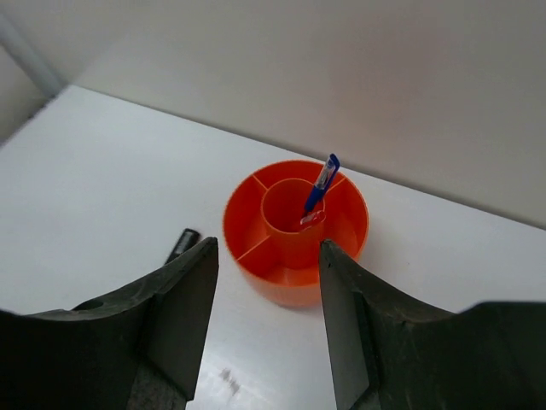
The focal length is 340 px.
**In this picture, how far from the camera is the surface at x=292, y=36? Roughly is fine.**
From the viewpoint of this photo, the surface at x=292, y=36 is 35 centimetres away.

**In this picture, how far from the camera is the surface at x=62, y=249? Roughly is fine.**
From the viewpoint of this photo, the surface at x=62, y=249 is 46 centimetres away.

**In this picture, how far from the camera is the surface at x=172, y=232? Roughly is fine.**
From the viewpoint of this photo, the surface at x=172, y=232 is 46 centimetres away.

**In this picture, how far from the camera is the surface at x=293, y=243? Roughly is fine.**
From the viewpoint of this photo, the surface at x=293, y=243 is 32 centimetres away.

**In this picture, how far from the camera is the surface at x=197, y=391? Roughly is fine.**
From the viewpoint of this photo, the surface at x=197, y=391 is 35 centimetres away.

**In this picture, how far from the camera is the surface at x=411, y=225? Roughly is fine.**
From the viewpoint of this photo, the surface at x=411, y=225 is 43 centimetres away.

